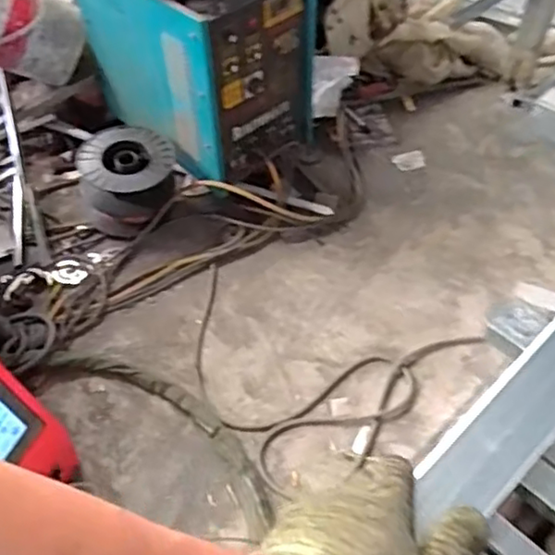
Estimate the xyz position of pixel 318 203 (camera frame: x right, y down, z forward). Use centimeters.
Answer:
(11.7, -21.7, 187.0)

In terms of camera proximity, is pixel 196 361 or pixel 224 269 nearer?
pixel 196 361

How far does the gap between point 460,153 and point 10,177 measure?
1.425 m

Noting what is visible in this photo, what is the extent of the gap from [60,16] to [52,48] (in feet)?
0.389

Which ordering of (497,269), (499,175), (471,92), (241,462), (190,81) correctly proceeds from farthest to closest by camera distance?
(471,92) → (499,175) → (497,269) → (190,81) → (241,462)

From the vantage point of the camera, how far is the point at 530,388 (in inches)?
20.02

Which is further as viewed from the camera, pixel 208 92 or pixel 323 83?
pixel 323 83

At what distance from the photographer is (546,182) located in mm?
1913

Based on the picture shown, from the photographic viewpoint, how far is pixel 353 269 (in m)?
1.749

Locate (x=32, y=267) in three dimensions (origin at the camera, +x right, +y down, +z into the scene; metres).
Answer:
(-0.672, -0.026, 1.711)

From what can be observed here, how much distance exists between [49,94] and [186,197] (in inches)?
23.52

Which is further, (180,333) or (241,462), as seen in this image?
(180,333)

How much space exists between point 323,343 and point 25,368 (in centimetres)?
72.0

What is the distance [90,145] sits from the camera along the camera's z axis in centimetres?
174.8

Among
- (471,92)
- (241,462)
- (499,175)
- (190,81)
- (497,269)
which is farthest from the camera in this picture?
(471,92)

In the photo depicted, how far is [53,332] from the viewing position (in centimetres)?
159.8

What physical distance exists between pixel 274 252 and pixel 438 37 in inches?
39.77

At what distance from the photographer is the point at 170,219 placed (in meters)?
1.873

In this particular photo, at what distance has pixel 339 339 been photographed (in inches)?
63.23

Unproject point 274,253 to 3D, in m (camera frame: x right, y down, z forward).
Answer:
(-0.011, -0.066, 1.771)

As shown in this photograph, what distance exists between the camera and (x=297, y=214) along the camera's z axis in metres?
1.831

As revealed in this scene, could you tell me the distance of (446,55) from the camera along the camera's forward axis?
7.147 feet

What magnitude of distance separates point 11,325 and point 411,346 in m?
0.976
